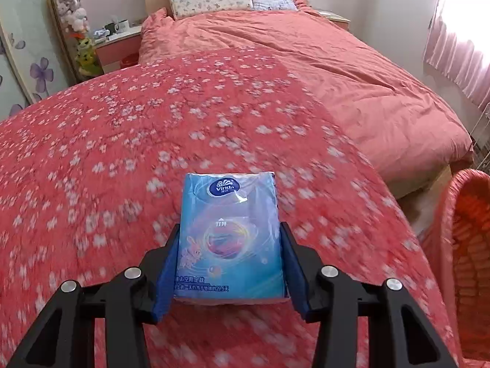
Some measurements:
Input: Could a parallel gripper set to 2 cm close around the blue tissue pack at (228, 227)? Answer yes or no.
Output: no
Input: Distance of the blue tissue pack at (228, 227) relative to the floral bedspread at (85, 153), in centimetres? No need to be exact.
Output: 17
